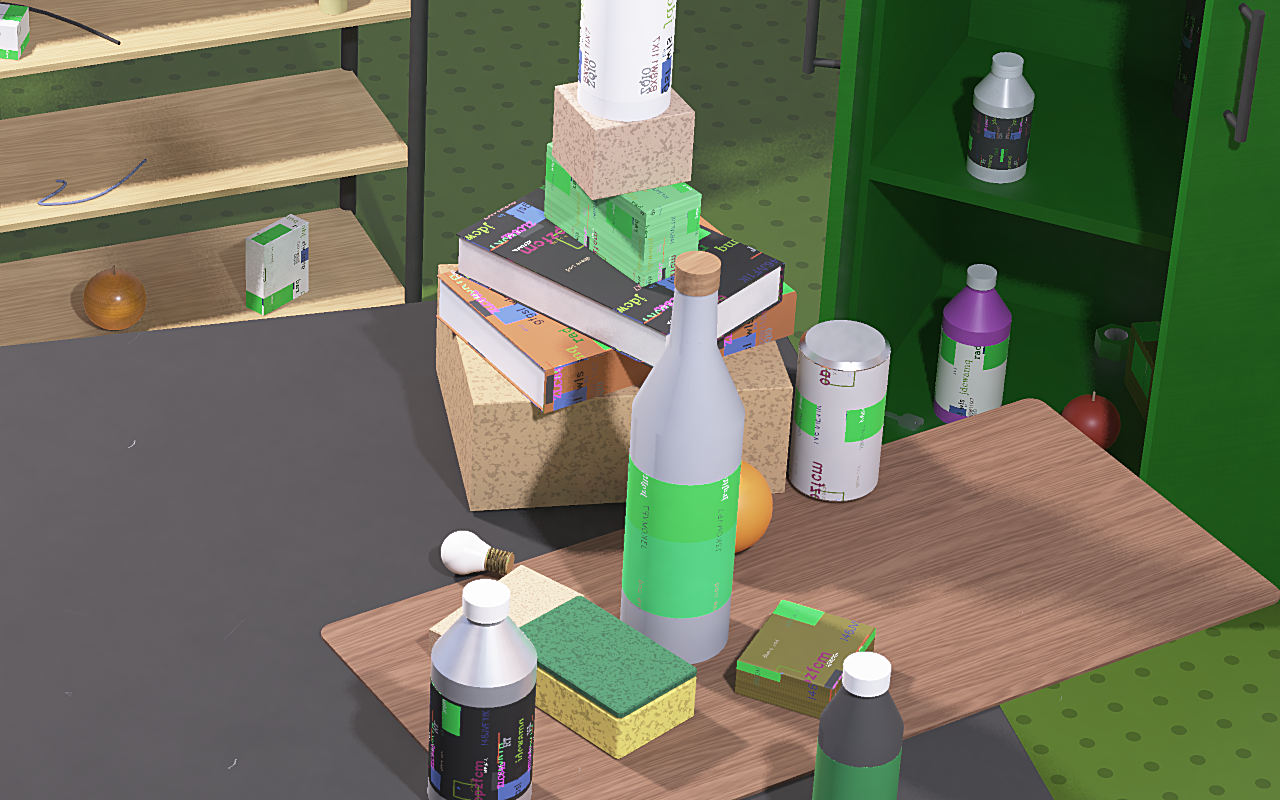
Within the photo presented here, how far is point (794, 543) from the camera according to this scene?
9.599 ft

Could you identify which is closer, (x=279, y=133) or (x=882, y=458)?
(x=882, y=458)

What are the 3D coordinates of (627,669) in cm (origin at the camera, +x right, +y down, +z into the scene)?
(-0.8, 18.1, 272.1)

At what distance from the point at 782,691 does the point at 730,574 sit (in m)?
0.091

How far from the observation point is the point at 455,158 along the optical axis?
15.106 feet

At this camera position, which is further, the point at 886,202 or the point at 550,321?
the point at 886,202

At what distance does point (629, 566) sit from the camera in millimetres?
2776

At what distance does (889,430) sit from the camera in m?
4.147

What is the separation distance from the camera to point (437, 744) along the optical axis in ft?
8.599

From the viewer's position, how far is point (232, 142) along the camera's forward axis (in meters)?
4.242

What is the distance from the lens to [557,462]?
2929 mm

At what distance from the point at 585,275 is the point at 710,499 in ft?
0.843

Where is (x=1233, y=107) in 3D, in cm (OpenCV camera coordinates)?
(52.7, -26.0, 360.2)

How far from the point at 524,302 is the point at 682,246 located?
124mm

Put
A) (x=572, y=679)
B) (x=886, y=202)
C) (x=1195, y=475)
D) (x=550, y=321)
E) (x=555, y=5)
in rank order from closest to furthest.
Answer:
(x=572, y=679)
(x=550, y=321)
(x=1195, y=475)
(x=886, y=202)
(x=555, y=5)

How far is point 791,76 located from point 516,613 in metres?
2.095

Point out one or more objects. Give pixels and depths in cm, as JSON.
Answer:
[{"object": "bulb", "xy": [473, 555], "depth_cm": 285.6}, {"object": "sponge", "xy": [607, 677], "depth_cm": 271.3}]

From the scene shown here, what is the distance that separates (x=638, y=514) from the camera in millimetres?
2745
